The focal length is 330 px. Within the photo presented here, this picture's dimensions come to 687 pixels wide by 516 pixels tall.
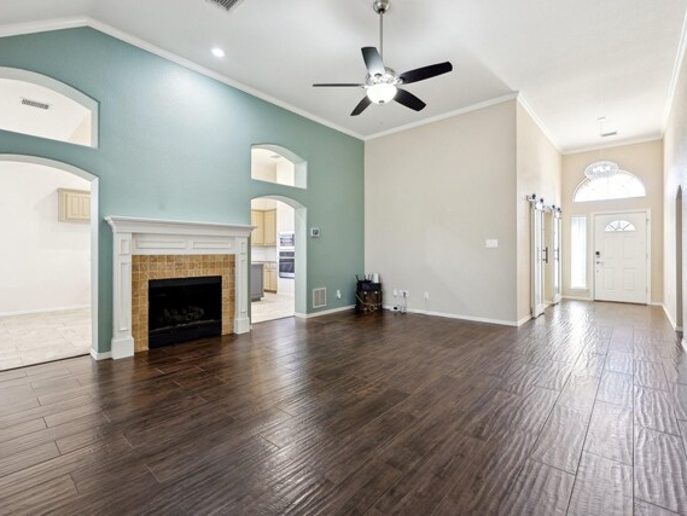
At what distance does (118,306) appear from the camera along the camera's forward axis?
3.63 m

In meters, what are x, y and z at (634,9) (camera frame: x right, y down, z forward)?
(2.92, -2.50, 3.43)

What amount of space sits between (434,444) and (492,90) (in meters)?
5.06

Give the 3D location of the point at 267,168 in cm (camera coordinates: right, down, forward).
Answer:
(-221, -258, 955)

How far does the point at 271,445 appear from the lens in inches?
79.3

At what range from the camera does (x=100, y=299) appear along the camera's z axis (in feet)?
11.7

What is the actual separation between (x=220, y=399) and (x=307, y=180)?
13.7 feet

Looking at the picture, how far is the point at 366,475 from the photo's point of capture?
5.73 ft

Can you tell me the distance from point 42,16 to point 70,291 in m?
5.23

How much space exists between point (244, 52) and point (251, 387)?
3871mm

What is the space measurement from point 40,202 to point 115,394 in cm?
570

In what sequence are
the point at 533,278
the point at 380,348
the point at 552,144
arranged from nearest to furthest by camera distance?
the point at 380,348, the point at 533,278, the point at 552,144

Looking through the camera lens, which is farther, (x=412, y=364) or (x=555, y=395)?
(x=412, y=364)

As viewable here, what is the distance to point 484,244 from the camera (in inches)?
219

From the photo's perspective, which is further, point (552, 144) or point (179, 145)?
point (552, 144)

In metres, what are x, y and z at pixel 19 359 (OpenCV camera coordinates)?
(-3.51, 1.10, 3.51)

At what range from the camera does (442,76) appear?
4.65 m

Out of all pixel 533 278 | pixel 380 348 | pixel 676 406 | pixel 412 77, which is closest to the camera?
pixel 676 406

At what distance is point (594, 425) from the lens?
230cm

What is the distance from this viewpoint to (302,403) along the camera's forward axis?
102 inches

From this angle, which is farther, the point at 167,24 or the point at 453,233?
the point at 453,233

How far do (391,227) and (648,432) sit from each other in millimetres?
4967

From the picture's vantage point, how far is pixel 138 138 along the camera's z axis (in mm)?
3862
